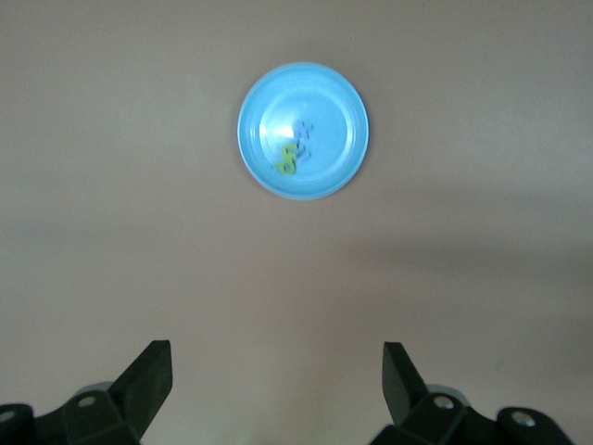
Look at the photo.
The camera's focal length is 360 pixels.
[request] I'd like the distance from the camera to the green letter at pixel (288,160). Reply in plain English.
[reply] Close to 57.1 centimeters.
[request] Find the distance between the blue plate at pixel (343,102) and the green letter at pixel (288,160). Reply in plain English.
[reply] approx 12.2 centimeters
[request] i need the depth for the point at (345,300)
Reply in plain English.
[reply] I'd say 61.8 centimeters.
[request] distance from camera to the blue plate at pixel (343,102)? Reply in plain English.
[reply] Its depth is about 54.6 centimeters.
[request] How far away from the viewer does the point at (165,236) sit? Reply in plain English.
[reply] About 61.4 centimeters from the camera.
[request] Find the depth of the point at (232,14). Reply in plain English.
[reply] Estimated at 54.1 centimeters.
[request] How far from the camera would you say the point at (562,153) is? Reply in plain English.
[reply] Roughly 55.2 centimeters.
